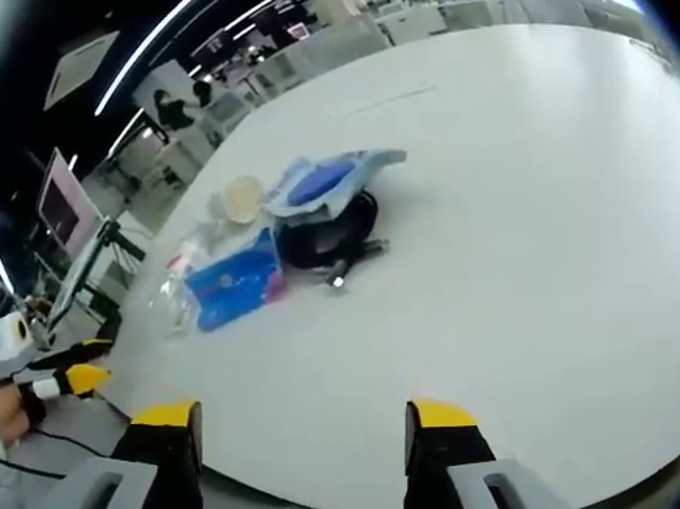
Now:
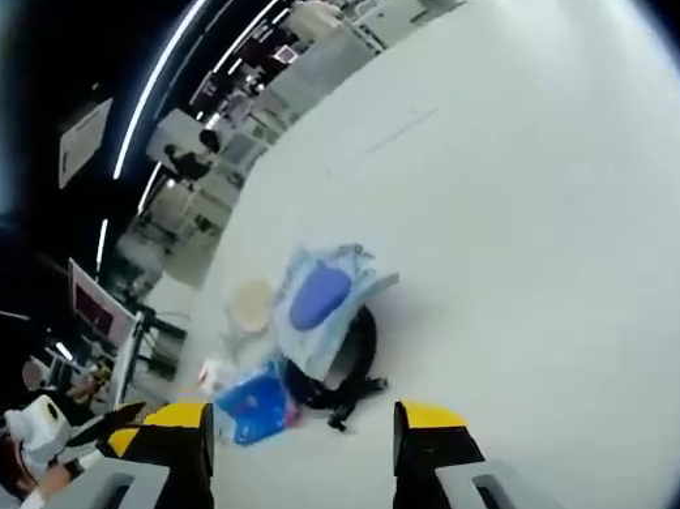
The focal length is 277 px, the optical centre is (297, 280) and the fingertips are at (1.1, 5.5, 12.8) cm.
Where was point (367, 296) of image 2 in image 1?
[381, 162]
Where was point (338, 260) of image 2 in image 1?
[341, 160]
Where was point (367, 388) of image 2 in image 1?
[365, 250]
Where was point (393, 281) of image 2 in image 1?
[400, 157]
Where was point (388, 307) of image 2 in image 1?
[390, 192]
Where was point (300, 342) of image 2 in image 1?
[303, 206]
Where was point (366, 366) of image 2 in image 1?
[364, 233]
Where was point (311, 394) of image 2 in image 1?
[305, 254]
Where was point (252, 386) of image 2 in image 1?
[231, 263]
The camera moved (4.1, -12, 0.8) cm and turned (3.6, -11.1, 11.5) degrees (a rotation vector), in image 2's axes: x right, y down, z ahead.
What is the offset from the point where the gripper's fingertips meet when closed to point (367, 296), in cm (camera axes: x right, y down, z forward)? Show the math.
Match in image 1: (381, 162)
Lens distortion: too large to triangulate
Estimated depth ≈ 20.3 cm
Right of the camera = (x - centre x) · depth / focal length = (367 - 297) · 20.3 / 277 = 5.1 cm
Down from the camera = (y - centre y) · depth / focal length = (296 - 280) · 20.3 / 277 = 1.2 cm
Offset = (right, down, depth) - fingertips = (5.1, 1.2, 20.3) - (1.1, 5.5, 12.8) = (4.0, -4.3, 7.5) cm
If I closed now, would that point be between the fingertips? no
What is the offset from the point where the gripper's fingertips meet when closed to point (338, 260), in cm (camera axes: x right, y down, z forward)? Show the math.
Match in image 1: (341, 160)
Lens distortion: too large to triangulate
Estimated depth ≈ 31.1 cm
Right of the camera = (x - centre x) · depth / focal length = (338 - 297) · 31.1 / 277 = 4.6 cm
Down from the camera = (y - centre y) · depth / focal length = (260 - 280) · 31.1 / 277 = -2.2 cm
Offset = (right, down, depth) - fingertips = (4.6, -2.2, 31.1) - (1.1, 5.5, 12.8) = (3.5, -7.7, 18.3) cm
If I closed now, would that point be between the fingertips? no
